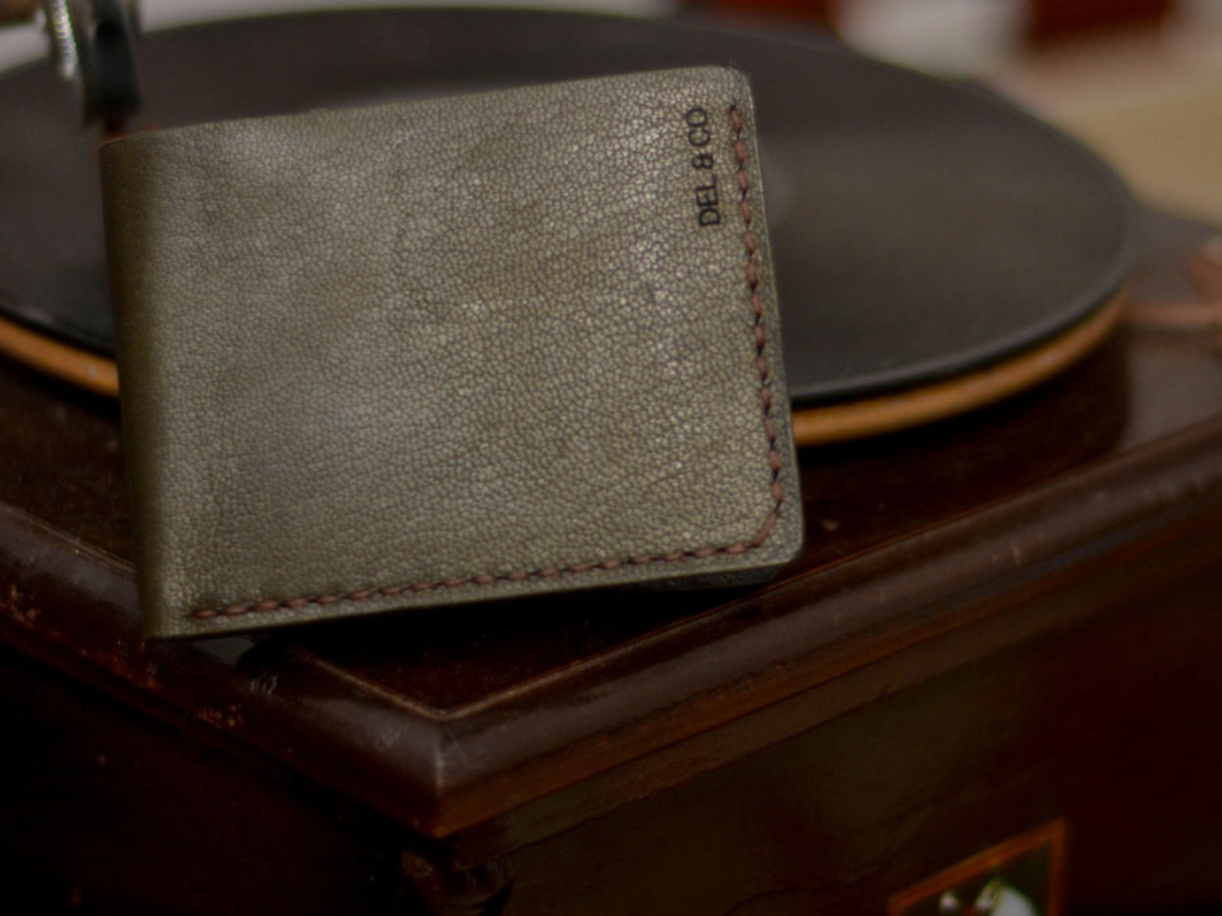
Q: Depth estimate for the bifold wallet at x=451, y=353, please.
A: 55.7 cm
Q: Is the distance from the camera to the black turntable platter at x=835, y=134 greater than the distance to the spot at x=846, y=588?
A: yes
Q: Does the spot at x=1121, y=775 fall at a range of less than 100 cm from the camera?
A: yes
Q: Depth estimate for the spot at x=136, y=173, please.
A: 55.9 cm
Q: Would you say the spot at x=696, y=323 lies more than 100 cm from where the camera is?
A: no
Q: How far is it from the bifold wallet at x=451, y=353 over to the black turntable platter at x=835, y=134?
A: 18.9 cm
